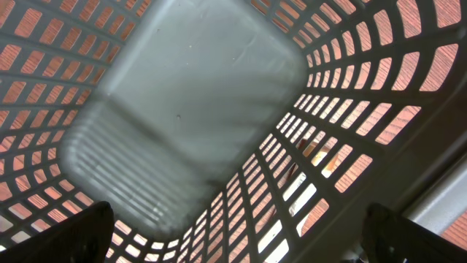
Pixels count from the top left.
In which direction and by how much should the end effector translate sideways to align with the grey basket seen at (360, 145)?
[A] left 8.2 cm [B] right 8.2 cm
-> B
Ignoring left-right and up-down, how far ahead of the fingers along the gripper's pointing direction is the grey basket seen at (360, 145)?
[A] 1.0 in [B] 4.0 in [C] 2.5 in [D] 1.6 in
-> C
